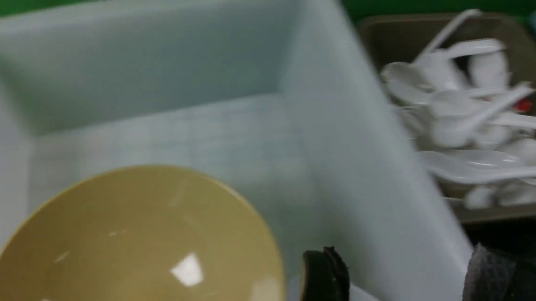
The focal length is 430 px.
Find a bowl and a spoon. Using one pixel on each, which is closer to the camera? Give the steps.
Bowl: pixel (141, 260), depth ≈ 39.8 cm
Spoon: pixel (452, 128), depth ≈ 51.9 cm
Comparison: 39.8 < 51.9
Answer: bowl
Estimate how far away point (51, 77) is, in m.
0.492
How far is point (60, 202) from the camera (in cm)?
34.5
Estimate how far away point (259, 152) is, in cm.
54.0
